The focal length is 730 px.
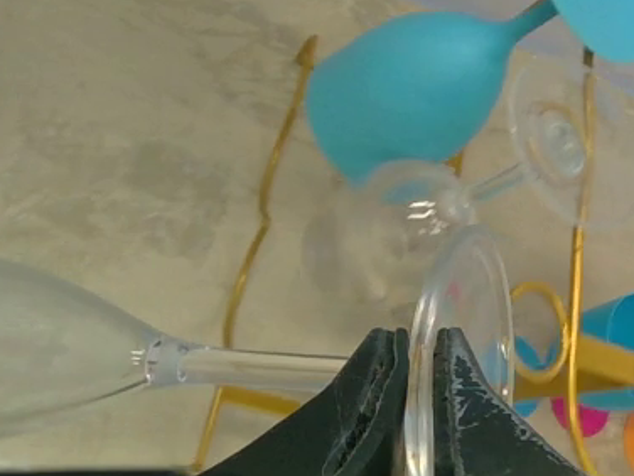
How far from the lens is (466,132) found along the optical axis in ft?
1.183

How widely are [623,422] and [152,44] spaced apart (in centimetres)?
53.8

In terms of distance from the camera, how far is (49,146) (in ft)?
1.755

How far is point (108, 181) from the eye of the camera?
543 mm

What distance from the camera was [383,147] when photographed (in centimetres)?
36.8

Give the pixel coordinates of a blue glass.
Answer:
(407, 97)

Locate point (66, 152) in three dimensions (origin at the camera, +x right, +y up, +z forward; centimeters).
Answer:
(-16.7, 5.9, 53.7)

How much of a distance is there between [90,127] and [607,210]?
39.8 centimetres

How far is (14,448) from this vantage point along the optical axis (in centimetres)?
48.1

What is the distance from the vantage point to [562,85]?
0.270 meters

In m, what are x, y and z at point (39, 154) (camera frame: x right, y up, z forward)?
(-0.182, 0.057, 0.531)

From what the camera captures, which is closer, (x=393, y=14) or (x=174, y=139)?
(x=174, y=139)

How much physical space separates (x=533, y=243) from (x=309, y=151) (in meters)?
0.238

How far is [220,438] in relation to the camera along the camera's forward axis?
52.6 cm

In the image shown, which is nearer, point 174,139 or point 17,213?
point 17,213

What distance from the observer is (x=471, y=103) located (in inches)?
13.68

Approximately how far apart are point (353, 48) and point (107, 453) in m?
0.302
